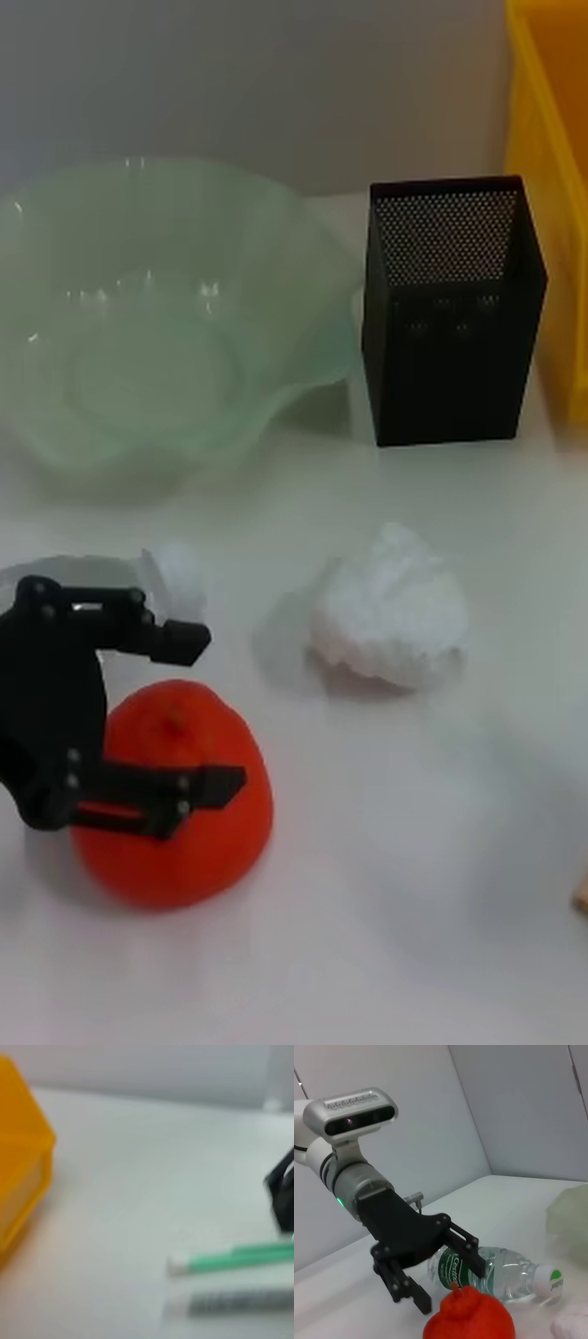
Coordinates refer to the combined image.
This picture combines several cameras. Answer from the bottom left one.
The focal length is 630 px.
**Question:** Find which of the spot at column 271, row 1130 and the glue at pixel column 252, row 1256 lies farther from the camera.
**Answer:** The spot at column 271, row 1130.

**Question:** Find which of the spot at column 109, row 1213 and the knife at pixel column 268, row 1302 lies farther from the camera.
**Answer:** The spot at column 109, row 1213.

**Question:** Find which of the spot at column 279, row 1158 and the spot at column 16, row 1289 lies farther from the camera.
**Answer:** The spot at column 279, row 1158.

